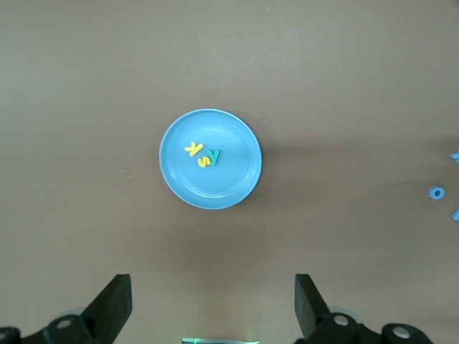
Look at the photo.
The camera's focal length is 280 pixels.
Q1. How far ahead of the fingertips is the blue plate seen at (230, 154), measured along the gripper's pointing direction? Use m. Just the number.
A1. 0.388

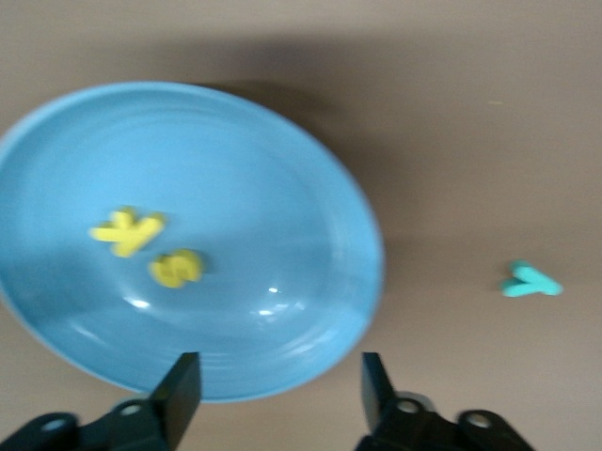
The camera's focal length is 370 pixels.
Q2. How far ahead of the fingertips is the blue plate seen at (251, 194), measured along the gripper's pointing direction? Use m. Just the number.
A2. 0.028

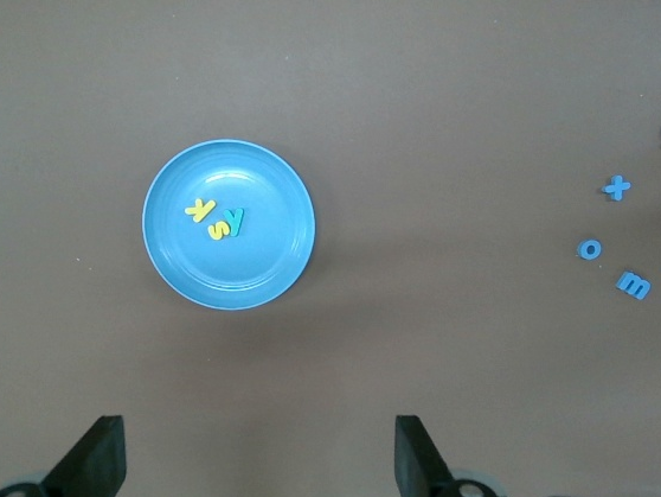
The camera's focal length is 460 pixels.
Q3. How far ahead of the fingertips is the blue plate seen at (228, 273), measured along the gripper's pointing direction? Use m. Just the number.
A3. 0.392

